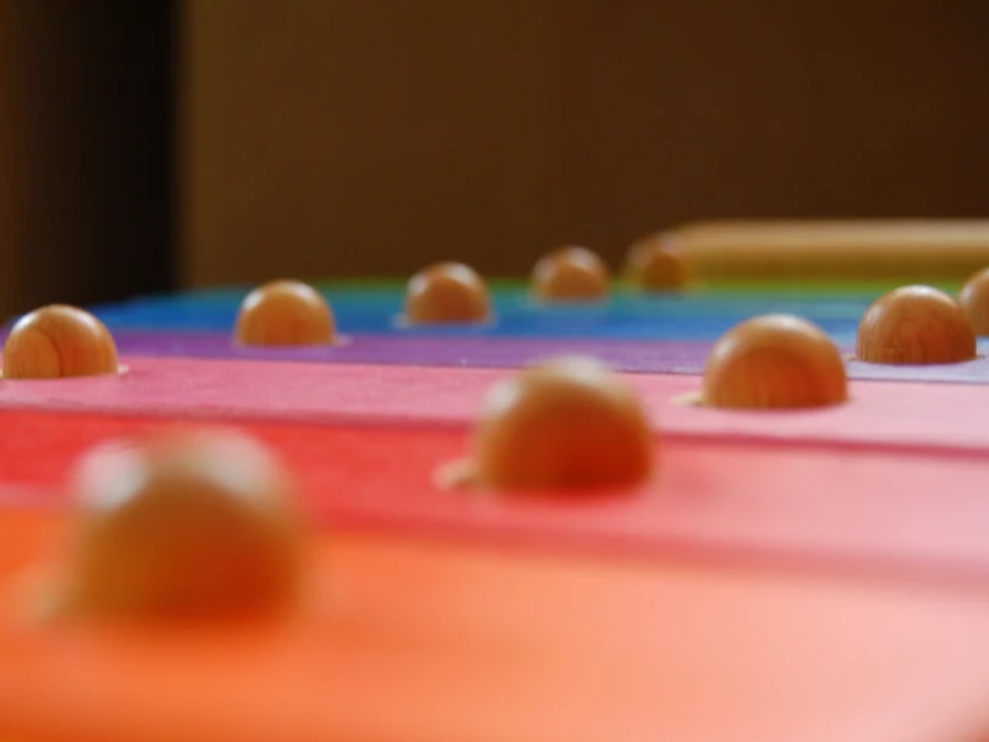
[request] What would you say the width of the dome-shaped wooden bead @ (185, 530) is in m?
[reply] 0.010 m
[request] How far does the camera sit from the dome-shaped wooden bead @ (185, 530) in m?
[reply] 0.108 m
